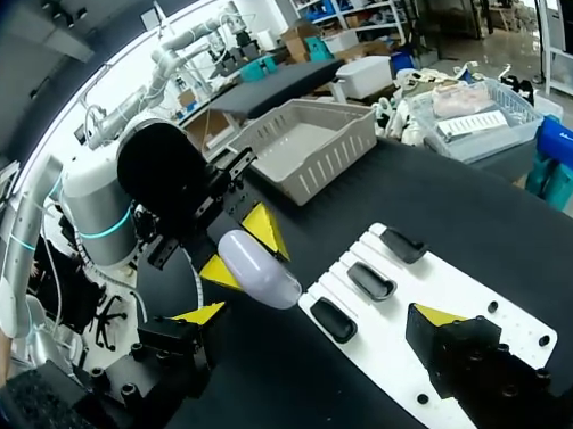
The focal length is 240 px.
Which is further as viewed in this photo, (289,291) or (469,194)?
(469,194)

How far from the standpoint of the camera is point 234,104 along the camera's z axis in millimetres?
1519

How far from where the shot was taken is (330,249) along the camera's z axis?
344mm

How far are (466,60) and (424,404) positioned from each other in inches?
155.30

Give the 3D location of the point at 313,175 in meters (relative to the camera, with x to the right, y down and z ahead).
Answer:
(0.047, -0.069, 0.418)

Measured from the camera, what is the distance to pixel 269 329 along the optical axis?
30.3 cm

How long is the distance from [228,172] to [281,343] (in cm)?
22.1

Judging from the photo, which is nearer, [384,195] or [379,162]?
[384,195]

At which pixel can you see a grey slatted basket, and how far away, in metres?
(305, 142), 0.603 metres

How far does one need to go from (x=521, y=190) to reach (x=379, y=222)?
0.241 metres

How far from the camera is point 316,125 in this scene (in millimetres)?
642

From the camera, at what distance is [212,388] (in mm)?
275

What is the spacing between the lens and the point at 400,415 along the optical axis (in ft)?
0.516

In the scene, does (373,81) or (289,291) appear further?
(373,81)

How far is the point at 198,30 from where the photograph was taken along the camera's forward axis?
0.926 m

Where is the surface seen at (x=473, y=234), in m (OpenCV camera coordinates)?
(0.240, 0.026, 0.242)

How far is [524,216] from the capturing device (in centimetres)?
20.8

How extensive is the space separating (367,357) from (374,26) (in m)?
3.845
